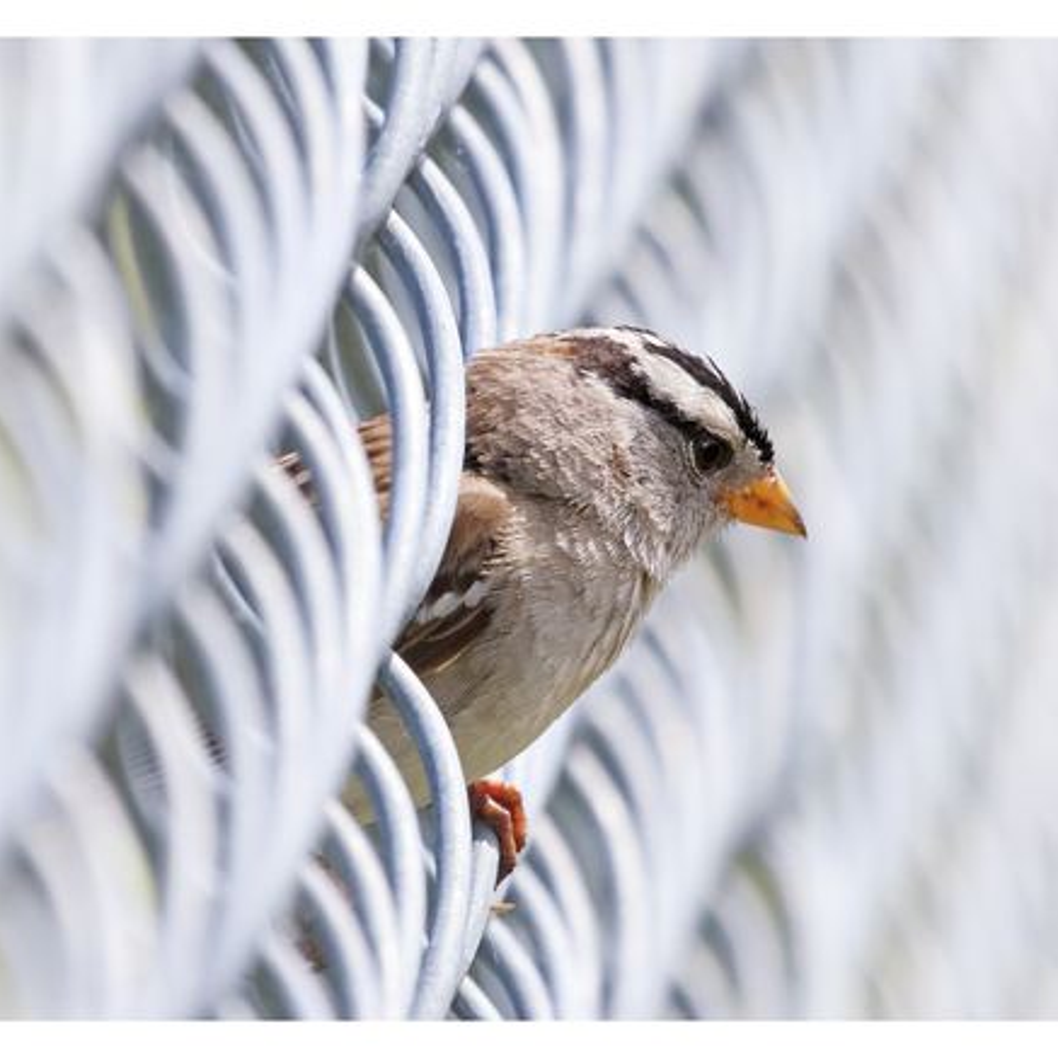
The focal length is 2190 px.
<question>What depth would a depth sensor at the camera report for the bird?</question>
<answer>Close to 27.0 centimeters.</answer>
